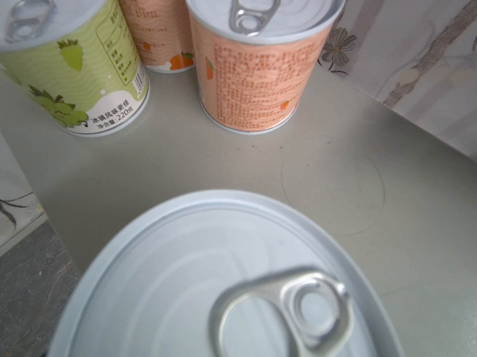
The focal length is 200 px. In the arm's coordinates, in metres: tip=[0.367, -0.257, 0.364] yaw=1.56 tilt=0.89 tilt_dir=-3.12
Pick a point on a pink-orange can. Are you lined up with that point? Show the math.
Pink-orange can: at (259, 41)
Going straight down, the gripper lands at: (214, 289)
Gap right in the picture: about 0.023 m
Gap up in the picture: about 0.092 m
Picture right, in the arm's axes = (cos(yaw), sin(yaw)) = (cos(1.56), sin(1.56)) = (0.011, 1.000)
Picture up, in the arm's axes = (-sin(yaw), cos(yaw)) = (-1.000, 0.011)
Move = gap right * picture right + gap up * picture up = 0.023 * (0.011, 1.000) + 0.092 * (-1.000, 0.011) = (-0.092, 0.024) m
New position = tip + move = (0.367, -0.257) + (-0.092, 0.024) = (0.275, -0.233) m
Distance to move = sqrt((-0.092)^2 + 0.024^2) = 0.095 m
Lined up (within 0.02 m)? 0.095 >= 0.02, so no
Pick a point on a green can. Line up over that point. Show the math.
Green can: at (62, 46)
Going straight down, the gripper lands at: (214, 289)
Gap right in the picture: about -0.068 m
Gap up in the picture: about 0.098 m
Picture right, in the arm's axes = (cos(yaw), sin(yaw)) = (cos(1.56), sin(1.56)) = (0.011, 1.000)
Picture up, in the arm's axes = (-sin(yaw), cos(yaw)) = (-1.000, 0.011)
Move = gap right * picture right + gap up * picture up = -0.068 * (0.011, 1.000) + 0.098 * (-1.000, 0.011) = (-0.099, -0.067) m
New position = tip + move = (0.367, -0.257) + (-0.099, -0.067) = (0.268, -0.324) m
Distance to move = sqrt((-0.099)^2 + (-0.067)^2) = 0.120 m
Lined up already (within 0.02 m)? 0.120 >= 0.02, so no
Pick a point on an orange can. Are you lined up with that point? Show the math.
Orange can: at (158, 19)
Going straight down, the gripper lands at: (214, 289)
Gap right in the picture: about -0.034 m
Gap up in the picture: about 0.148 m
Picture right, in the arm's axes = (cos(yaw), sin(yaw)) = (cos(1.56), sin(1.56)) = (0.011, 1.000)
Picture up, in the arm's axes = (-sin(yaw), cos(yaw)) = (-1.000, 0.011)
Move = gap right * picture right + gap up * picture up = -0.034 * (0.011, 1.000) + 0.148 * (-1.000, 0.011) = (-0.148, -0.032) m
New position = tip + move = (0.367, -0.257) + (-0.148, -0.032) = (0.219, -0.289) m
Distance to move = sqrt((-0.148)^2 + (-0.032)^2) = 0.151 m
Lined up (within 0.02 m)? 0.151 >= 0.02, so no
